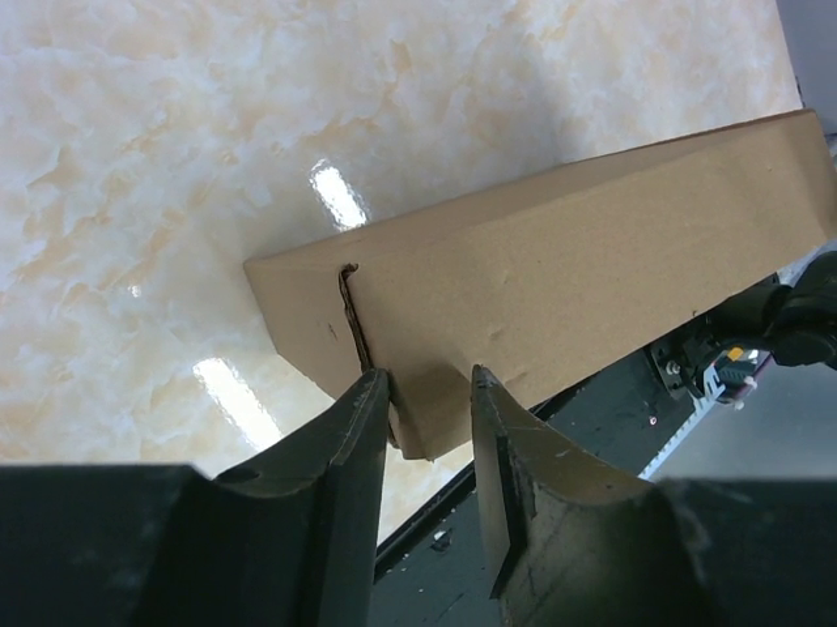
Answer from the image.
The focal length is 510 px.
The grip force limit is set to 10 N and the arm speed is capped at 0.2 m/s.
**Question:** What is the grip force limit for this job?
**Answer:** The grip force limit is 10 N.

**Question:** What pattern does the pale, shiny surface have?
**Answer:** It has a marble-like pattern of cream with tan or orange-brown patches.

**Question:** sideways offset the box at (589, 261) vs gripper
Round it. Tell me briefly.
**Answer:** 2 inches right to line up with the box at (589, 261).

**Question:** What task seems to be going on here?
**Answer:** Gripping or handling a cardboard box

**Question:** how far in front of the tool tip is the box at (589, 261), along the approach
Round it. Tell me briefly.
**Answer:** That'd be 2 inches.

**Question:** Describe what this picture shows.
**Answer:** A dark two-fingered gripper is at the end of a long brown cardboard box, above a glossy cream surface with some dark equipment to the lower right.

